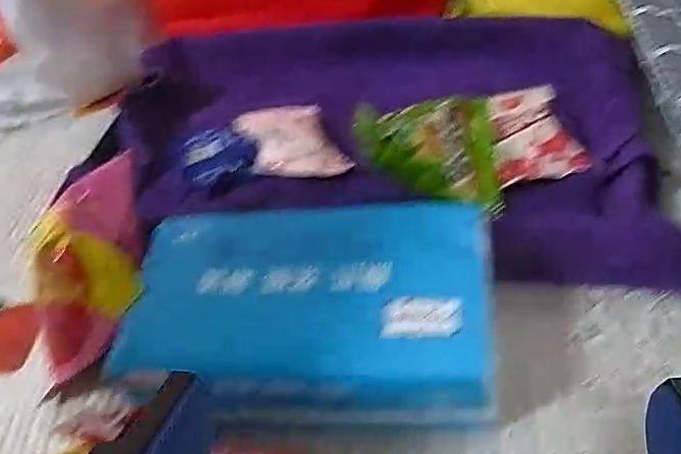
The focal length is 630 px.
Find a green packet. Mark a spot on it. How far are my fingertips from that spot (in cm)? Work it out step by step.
Where the fingertips would meet: pixel (434, 387), depth ≈ 12.9 cm
Green packet: pixel (436, 149), depth ≈ 32.1 cm
Ahead = object depth − fingertip depth = 32.1 − 12.9 = 19.2 cm
Right of the fingertips ≈ 0.3 cm
Down from the fingertips ≈ -7.0 cm
Straight-line distance = √(ahead² + right² + down²) = √(19.2² + 0.3² + (-7.0)²) = 20.4 cm
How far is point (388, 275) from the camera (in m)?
0.240
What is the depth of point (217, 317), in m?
0.234
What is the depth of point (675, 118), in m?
0.322
